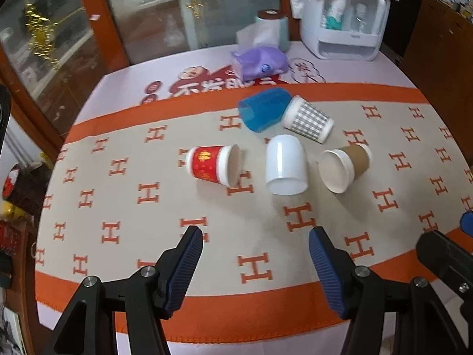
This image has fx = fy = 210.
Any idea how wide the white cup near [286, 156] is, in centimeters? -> Just about 6.6 centimeters.
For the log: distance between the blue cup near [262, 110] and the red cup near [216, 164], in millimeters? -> Around 154 millimeters, point to point.
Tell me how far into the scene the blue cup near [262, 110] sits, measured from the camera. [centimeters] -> I'd say 40.7 centimeters.
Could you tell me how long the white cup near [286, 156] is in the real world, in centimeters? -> About 10.4 centimeters.
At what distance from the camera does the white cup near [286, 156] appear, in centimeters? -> Looks like 34.0 centimeters.
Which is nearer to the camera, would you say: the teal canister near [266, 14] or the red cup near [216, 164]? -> The red cup is closer.
